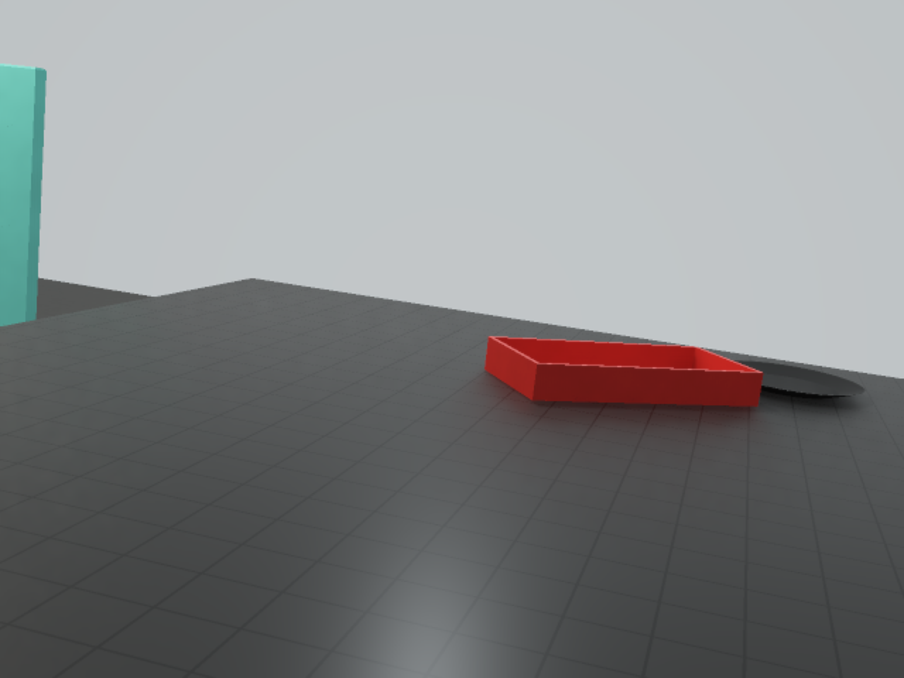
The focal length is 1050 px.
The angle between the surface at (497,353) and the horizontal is 90 deg.
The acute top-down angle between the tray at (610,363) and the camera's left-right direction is 19 deg.
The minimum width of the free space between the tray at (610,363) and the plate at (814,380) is 20 millimetres.
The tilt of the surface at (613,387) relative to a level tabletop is 90 deg.
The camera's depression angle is 10 deg.
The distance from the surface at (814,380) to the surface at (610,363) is 273 millimetres.
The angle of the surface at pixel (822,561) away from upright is 90 deg.
